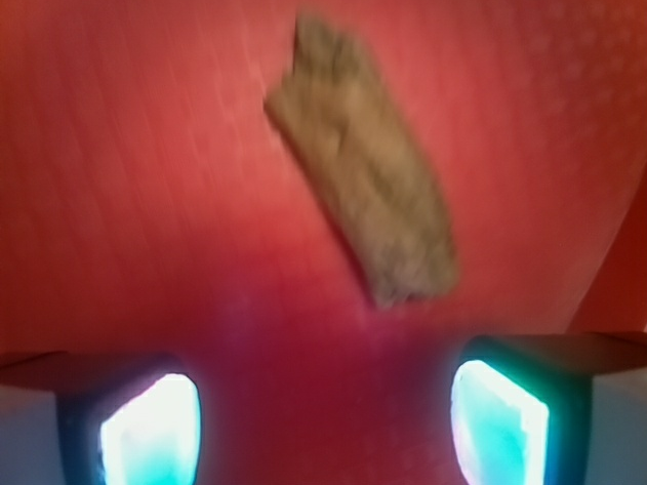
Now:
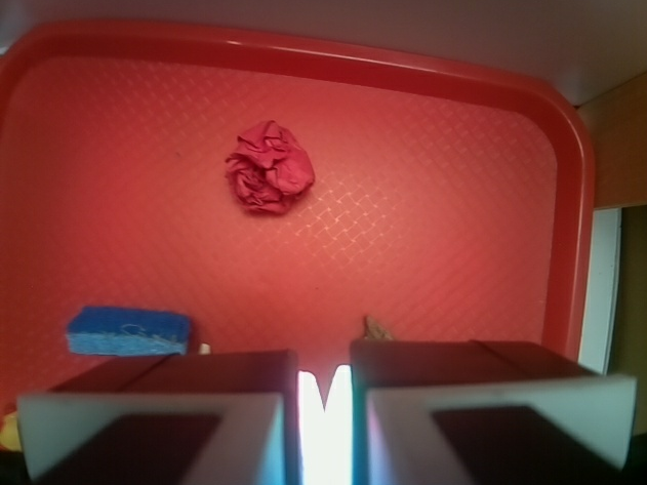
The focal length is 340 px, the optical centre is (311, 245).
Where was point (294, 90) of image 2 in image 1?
out of view
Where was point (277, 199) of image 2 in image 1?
out of view
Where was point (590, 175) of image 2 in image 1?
out of view
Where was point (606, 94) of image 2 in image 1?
out of view
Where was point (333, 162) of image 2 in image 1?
out of view
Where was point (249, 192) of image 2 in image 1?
out of view
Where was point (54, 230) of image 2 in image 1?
out of view
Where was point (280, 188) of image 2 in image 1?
out of view
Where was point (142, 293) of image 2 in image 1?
out of view
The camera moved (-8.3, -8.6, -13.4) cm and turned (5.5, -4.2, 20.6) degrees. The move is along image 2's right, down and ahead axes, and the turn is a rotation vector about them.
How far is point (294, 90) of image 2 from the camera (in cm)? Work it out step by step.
In image 1: out of view, so can't triangulate
Depth ~ 21.0 cm
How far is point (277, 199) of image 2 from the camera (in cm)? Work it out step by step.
In image 1: out of view, so can't triangulate
Depth ~ 18.6 cm
